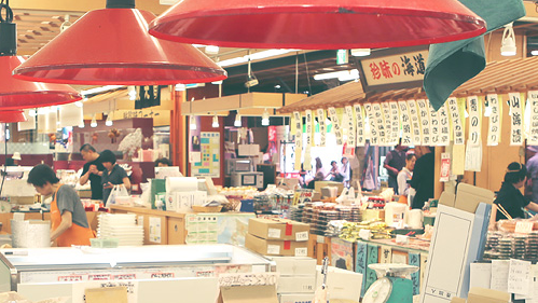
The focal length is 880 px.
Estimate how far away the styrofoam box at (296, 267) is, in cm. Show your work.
Endpoints: (274, 263), (316, 264)
Real size ≈ 25.1 cm
Apparent size = √((316 − 274)² + (264 − 263)²) = 42 px
Depth = focal length × real size / apparent size = 880 × 25.1 / 42 = 525.9 cm
